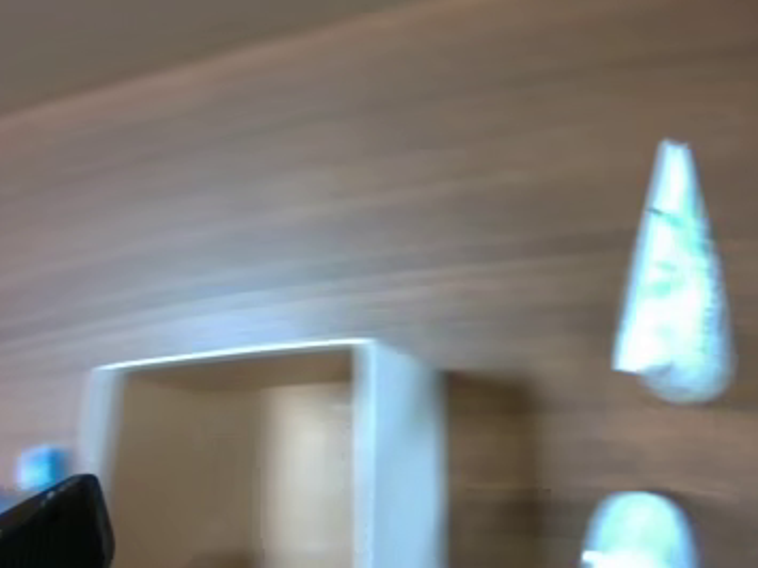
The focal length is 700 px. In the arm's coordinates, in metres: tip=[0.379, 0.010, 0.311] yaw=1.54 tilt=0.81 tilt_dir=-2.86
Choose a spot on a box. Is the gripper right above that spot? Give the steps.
Box: pixel (263, 451)
Spot straight below the gripper: (637, 500)
Error right in the image ~ -0.248 m
Error up in the image ~ 0.028 m
Image right, in the arm's axes = (cos(yaw), sin(yaw)) = (cos(1.54), sin(1.54)) = (0.031, 1.000)
Image up, in the arm's axes = (-sin(yaw), cos(yaw)) = (-1.000, 0.031)
Move = error right * image right + error up * image up = -0.248 * (0.031, 1.000) + 0.028 * (-1.000, 0.031) = (-0.036, -0.247) m
Target = tip + move = (0.379, 0.010) + (-0.036, -0.247) = (0.343, -0.237) m
Length of the move = sqrt((-0.036)**2 + (-0.247)**2) = 0.250 m
Lined up (within 0.02 m)? 0.250 >= 0.02, so no
